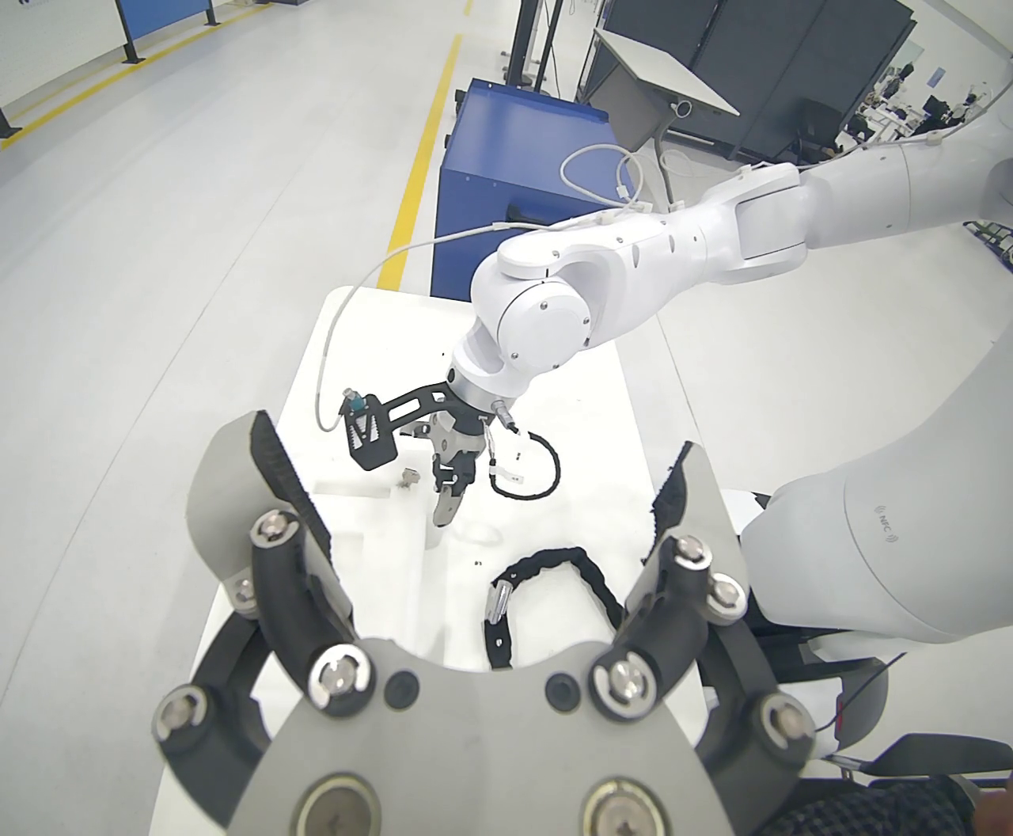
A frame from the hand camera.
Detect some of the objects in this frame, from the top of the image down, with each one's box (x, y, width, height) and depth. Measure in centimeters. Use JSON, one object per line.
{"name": "dark grey cabinet", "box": [579, 0, 335, 159], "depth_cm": 300.3}
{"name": "blue metal cabinet", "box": [431, 79, 189, 222], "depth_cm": 78.6}
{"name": "black office chair", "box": [794, 99, 50, 66], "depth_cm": 330.9}
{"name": "small metal part", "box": [485, 580, 28, 45], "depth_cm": 44.8}

